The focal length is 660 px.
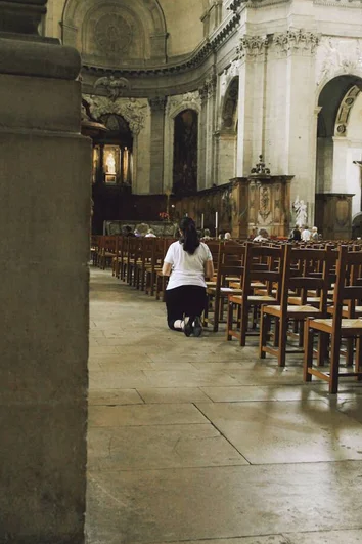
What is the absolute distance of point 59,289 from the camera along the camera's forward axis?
7.82 ft

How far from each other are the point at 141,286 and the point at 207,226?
17.4 metres

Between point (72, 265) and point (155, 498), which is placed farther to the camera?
point (155, 498)

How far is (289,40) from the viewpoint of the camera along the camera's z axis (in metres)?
24.8

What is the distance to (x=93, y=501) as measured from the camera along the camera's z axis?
111 inches

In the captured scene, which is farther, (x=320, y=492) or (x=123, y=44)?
(x=123, y=44)

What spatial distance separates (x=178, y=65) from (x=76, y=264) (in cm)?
3499

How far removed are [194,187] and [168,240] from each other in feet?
74.8

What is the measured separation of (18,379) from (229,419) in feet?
6.71

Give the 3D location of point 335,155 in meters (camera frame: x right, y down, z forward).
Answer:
(7.19, -5.41, 30.70)

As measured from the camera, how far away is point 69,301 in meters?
2.40

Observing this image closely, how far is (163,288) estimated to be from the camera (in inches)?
459

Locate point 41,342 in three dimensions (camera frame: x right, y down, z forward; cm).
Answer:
(-50, 25, 239)

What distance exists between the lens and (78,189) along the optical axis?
93.8 inches

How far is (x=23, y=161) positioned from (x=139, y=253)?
11372 mm

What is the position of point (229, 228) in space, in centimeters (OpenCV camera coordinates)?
(198, -175, 2700)

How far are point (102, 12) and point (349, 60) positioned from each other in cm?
1713

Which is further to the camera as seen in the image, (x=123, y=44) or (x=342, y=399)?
(x=123, y=44)

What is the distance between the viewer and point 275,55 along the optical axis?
83.3 ft

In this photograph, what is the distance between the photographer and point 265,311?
6.43 meters

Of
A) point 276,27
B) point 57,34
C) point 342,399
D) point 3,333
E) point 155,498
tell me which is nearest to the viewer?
point 3,333

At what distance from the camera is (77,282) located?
2.40m

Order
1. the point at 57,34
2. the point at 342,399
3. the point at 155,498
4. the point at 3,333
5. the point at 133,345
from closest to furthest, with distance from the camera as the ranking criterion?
the point at 3,333, the point at 155,498, the point at 342,399, the point at 133,345, the point at 57,34
